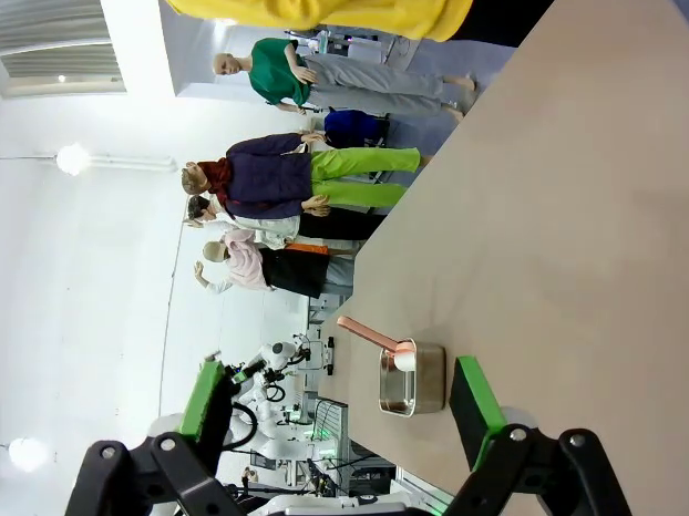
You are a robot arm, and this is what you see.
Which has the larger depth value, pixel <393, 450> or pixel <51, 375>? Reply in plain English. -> That would be pixel <51, 375>.
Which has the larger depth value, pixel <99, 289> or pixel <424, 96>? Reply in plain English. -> That would be pixel <99, 289>.
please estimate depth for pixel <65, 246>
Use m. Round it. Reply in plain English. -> Roughly 4.3 metres.
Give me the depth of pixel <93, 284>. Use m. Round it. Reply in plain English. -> Its depth is about 4.3 metres.
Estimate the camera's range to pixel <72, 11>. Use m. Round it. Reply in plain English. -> Maybe 3.4 metres.
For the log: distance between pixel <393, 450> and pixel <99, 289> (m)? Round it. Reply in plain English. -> ~4.7 metres
